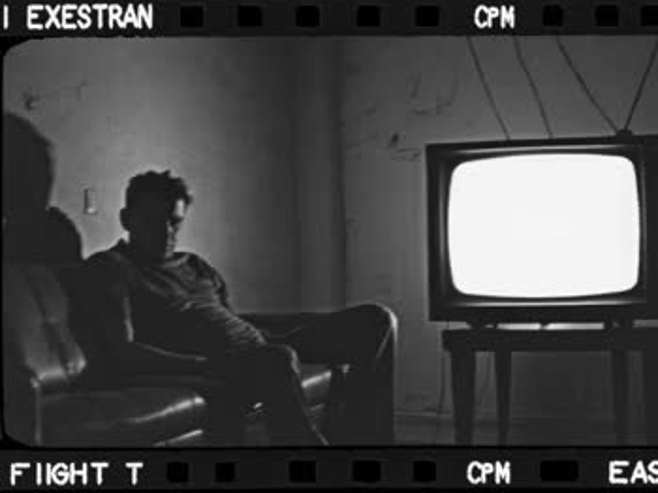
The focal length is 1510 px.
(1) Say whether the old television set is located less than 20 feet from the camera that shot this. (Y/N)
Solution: Y.
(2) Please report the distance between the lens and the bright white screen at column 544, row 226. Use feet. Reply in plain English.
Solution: Depth: 13.3 feet.
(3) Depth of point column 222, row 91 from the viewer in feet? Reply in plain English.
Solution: Roughly 12.7 feet.
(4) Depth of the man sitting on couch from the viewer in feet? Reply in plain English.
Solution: Looks like 12.3 feet.
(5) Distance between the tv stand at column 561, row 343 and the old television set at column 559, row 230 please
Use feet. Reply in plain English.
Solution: It's about 1.0 feet.
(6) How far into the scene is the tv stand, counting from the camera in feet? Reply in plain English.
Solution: Approximately 12.9 feet.
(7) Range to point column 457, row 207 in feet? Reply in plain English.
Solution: 13.2 feet, roughly.
